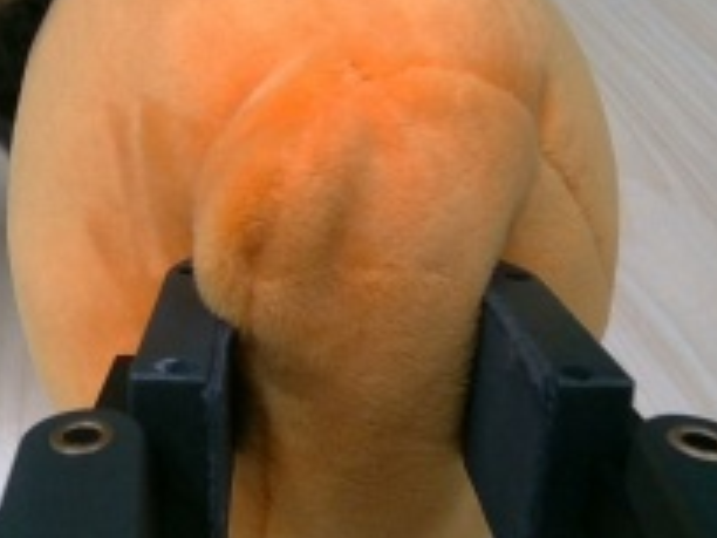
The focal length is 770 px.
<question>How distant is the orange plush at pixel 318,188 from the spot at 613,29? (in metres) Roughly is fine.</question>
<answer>Approx. 0.26 metres.</answer>
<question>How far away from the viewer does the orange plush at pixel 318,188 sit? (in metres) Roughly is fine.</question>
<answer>Approx. 0.08 metres.</answer>
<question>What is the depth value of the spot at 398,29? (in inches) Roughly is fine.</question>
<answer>Approx. 3 inches.</answer>
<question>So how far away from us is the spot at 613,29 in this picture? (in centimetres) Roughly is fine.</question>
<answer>Approx. 30 centimetres.</answer>
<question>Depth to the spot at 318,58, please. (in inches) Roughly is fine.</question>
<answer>Approx. 3 inches.</answer>
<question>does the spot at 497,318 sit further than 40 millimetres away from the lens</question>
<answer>Yes.</answer>
